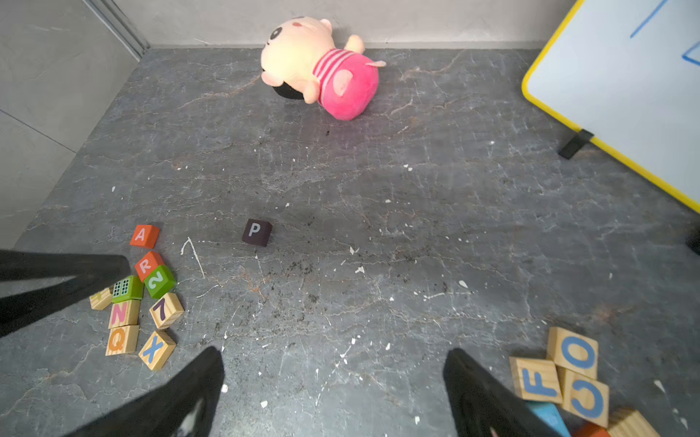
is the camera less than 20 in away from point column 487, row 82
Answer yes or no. yes
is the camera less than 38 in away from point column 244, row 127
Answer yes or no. yes
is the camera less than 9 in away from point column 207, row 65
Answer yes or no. no
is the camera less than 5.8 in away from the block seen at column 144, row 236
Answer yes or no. no
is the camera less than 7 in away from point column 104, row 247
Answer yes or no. no
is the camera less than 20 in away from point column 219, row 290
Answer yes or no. yes
